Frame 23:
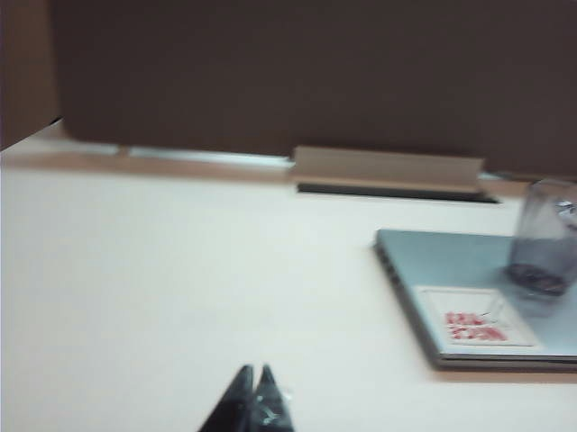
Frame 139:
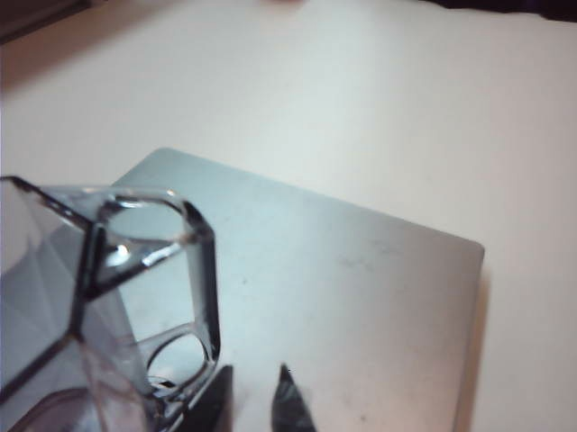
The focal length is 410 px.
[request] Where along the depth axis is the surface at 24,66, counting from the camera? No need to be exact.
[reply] roughly 43 cm
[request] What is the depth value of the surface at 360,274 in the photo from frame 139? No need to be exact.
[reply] roughly 22 cm
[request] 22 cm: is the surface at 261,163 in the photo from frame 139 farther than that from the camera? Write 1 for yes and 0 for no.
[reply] 1
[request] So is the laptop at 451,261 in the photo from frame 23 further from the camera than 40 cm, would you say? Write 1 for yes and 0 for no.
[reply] 1
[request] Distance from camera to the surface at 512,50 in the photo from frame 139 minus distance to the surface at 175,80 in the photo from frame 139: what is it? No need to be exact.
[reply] roughly 7 cm
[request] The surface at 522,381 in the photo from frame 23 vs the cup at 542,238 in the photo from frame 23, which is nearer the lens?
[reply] the surface at 522,381 in the photo from frame 23
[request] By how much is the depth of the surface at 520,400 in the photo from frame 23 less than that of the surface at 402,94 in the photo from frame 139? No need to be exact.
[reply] 8 cm
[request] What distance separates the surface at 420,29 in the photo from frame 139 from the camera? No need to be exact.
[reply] roughly 54 cm
